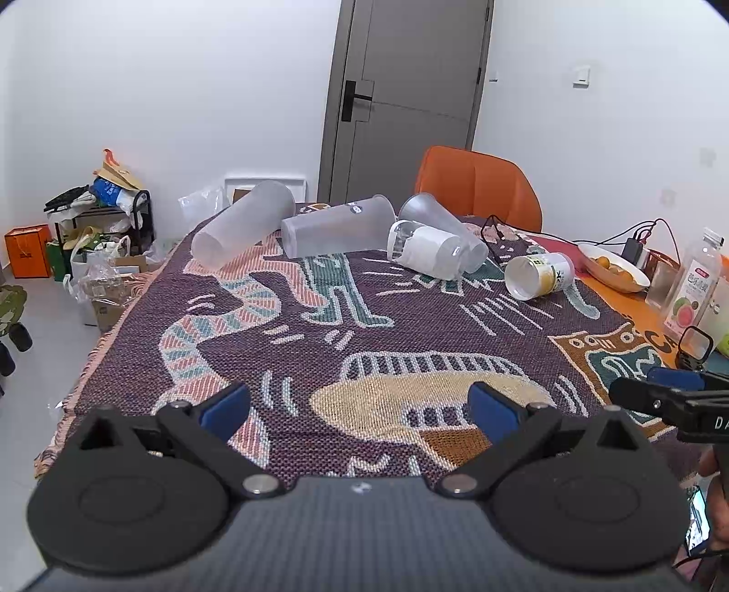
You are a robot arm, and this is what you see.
Say the depth of pixel (205, 36).
A) 593 mm B) 1225 mm
Answer: B)
Between pixel (215, 574) and pixel (506, 278), which is further from where the shot was taken?
A) pixel (506, 278) B) pixel (215, 574)
Answer: A)
Is pixel (417, 413) more remote from the camera than pixel (102, 293)?
A) No B) Yes
Answer: A)
Looking at this photo, is pixel (361, 61) or pixel (413, 367) farther from where the picture was taken?
A) pixel (361, 61) B) pixel (413, 367)
Answer: A)
